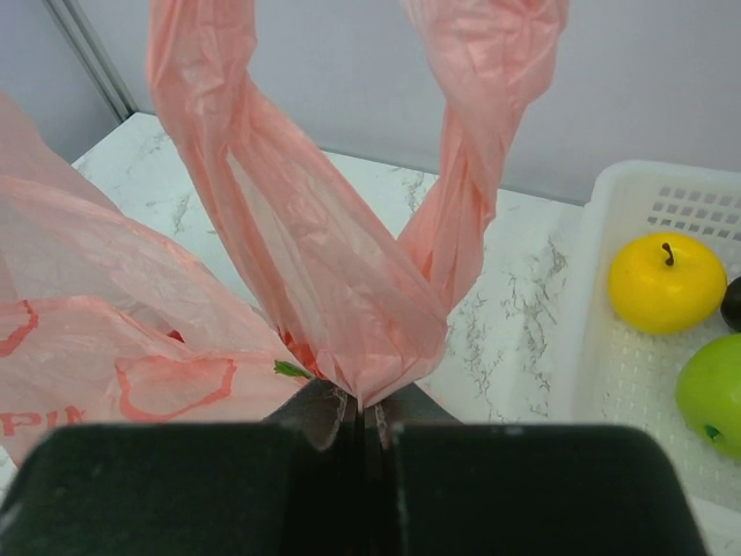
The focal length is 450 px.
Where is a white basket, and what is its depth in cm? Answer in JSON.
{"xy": [616, 377], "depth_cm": 36.0}
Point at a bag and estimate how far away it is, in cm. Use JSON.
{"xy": [101, 298], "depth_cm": 19.7}
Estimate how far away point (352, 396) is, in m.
0.093
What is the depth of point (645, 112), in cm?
40.5
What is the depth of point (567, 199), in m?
0.501
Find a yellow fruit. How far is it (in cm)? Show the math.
Pixel: (667, 280)
Endpoints: (667, 233), (667, 333)
Size in the image = 333 - 233 = 100 px
True size ≈ 7.7 cm
Distance = focal length * true size / size in the image = 450 * 7.7 / 100 = 34.6 cm
